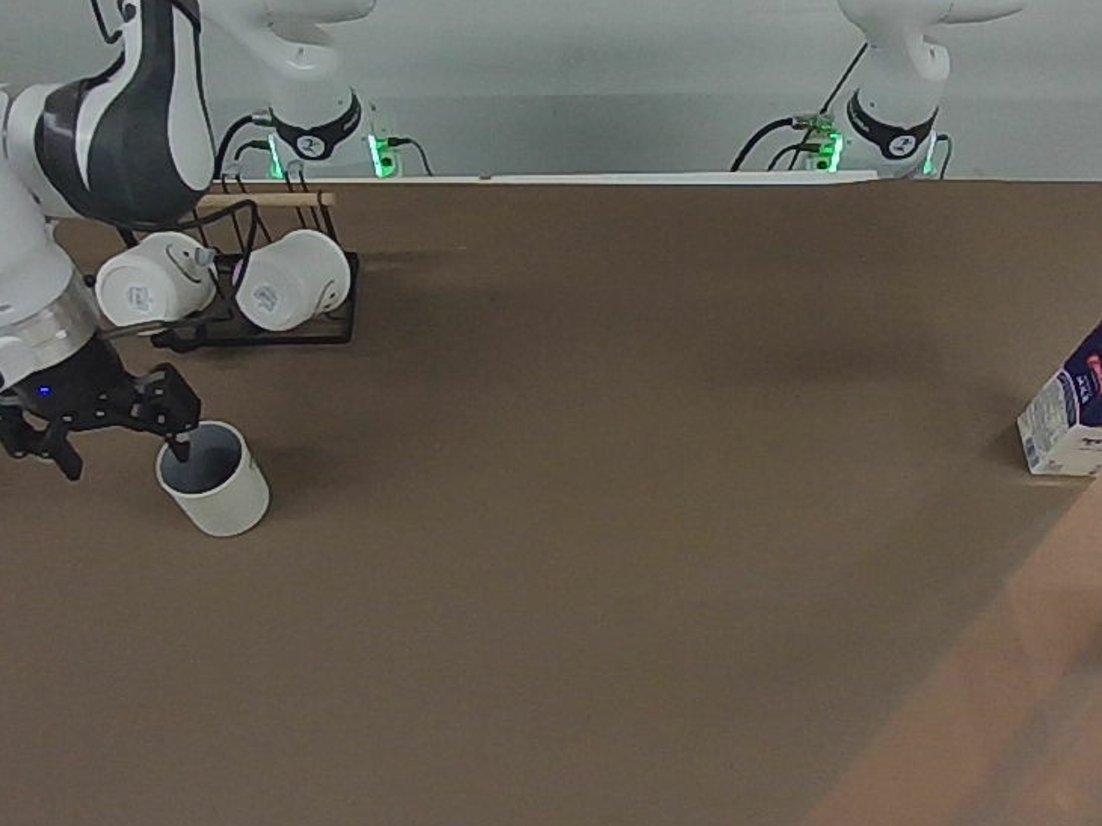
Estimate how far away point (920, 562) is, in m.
0.940
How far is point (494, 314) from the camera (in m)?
1.115
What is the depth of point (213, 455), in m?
0.935
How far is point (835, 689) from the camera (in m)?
0.861
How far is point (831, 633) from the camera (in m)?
0.893
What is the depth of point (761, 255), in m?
1.179
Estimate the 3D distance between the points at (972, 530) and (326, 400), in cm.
71.0
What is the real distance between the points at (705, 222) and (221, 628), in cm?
73.6
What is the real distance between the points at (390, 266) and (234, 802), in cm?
61.7
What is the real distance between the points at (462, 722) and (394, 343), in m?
0.442
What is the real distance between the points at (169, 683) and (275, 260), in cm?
41.6
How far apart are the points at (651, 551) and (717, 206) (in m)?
0.505
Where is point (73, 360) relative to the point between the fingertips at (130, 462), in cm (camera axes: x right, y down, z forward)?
2.5, -9.0, -12.9
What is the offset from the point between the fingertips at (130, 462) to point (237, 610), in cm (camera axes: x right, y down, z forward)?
5.9, 15.2, 8.6
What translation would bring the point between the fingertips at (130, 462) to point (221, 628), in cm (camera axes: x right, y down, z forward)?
4.8, 16.6, 7.3
